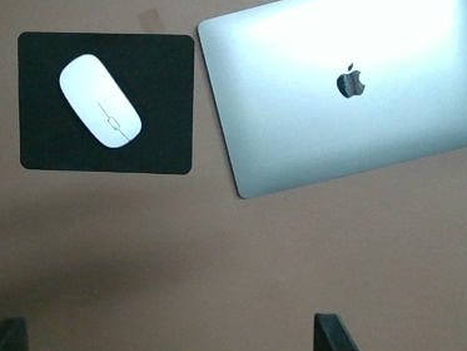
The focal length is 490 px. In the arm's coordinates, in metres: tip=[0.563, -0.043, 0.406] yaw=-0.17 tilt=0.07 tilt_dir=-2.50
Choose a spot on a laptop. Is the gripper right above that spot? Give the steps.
Laptop: at (352, 78)
Going straight down, the gripper lands at: (213, 146)
Offset right in the picture ≈ 0.158 m
Offset up in the picture ≈ 0.078 m
Picture right, in the arm's axes = (cos(yaw), sin(yaw)) = (cos(-0.17), sin(-0.17)) = (0.986, -0.169)
Picture up, in the arm's axes = (-sin(yaw), cos(yaw)) = (0.169, 0.986)
Move = offset right × picture right + offset up × picture up = 0.158 × (0.986, -0.169) + 0.078 × (0.169, 0.986) = (0.169, 0.050) m
Goal = tip + move = (0.563, -0.043) + (0.169, 0.050) = (0.732, 0.007) m
Length of the move = √(0.169² + 0.050²) = 0.176 m
Lined up (within 0.02 m)? 0.176 ≥ 0.02, so no
